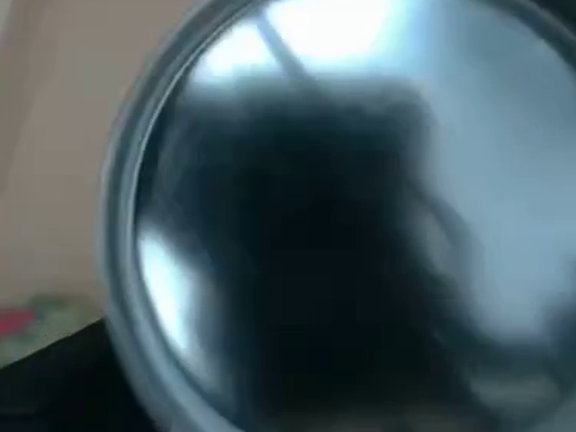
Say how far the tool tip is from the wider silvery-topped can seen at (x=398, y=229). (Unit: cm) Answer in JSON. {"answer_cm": 4.8}
